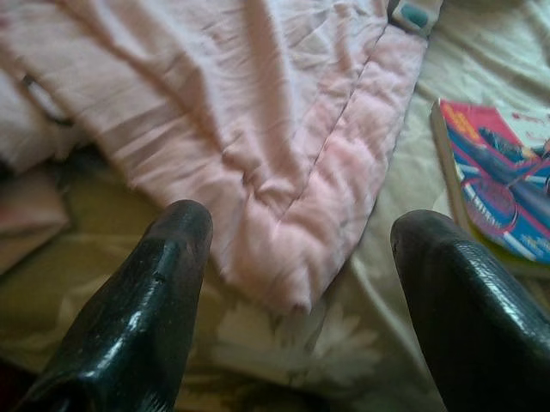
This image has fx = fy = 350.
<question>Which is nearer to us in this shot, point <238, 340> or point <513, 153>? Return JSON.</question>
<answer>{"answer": "point <238, 340>"}</answer>
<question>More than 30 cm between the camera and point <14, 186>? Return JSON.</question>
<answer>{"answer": false}</answer>
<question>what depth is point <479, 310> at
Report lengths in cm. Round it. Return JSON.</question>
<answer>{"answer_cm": 6}</answer>
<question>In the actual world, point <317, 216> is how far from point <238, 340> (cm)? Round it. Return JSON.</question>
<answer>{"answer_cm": 9}</answer>
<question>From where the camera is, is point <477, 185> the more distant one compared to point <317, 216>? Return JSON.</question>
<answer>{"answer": true}</answer>
